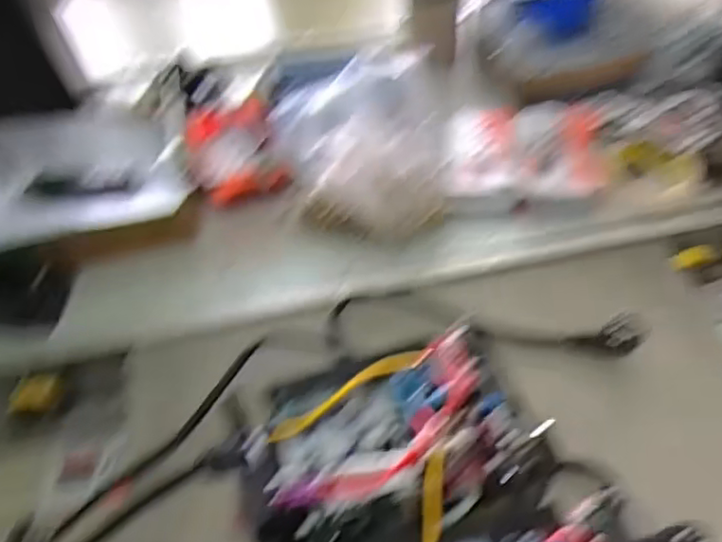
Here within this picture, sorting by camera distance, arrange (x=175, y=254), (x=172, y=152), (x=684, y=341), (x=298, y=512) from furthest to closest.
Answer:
1. (x=172, y=152)
2. (x=175, y=254)
3. (x=684, y=341)
4. (x=298, y=512)

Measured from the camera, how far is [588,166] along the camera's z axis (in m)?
0.736

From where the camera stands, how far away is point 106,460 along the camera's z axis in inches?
25.83

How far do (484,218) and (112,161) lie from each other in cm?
45.1

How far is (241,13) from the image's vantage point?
1.596 meters

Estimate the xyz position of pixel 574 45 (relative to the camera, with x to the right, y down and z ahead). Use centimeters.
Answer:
(28.5, -30.1, 84.7)

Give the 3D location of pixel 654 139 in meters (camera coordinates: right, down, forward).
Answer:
(0.342, -0.153, 0.739)

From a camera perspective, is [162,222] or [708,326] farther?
[162,222]

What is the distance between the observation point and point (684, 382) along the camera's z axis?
1.903 feet

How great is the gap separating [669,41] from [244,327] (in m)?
0.645

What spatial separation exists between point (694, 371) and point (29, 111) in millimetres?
827

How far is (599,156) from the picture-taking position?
74.0 cm

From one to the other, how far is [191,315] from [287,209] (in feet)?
0.535

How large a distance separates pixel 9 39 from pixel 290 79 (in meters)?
0.334

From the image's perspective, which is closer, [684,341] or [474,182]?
[684,341]

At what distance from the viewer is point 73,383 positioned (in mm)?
652

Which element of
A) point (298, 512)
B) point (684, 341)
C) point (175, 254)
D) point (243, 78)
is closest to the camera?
point (298, 512)

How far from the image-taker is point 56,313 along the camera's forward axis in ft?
2.175

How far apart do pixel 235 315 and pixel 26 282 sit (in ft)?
0.694

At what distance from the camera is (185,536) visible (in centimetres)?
51.3

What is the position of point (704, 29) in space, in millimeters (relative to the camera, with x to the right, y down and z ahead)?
(436, -306, 806)

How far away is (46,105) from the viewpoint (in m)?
0.828

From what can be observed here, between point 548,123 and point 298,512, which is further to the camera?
point 548,123
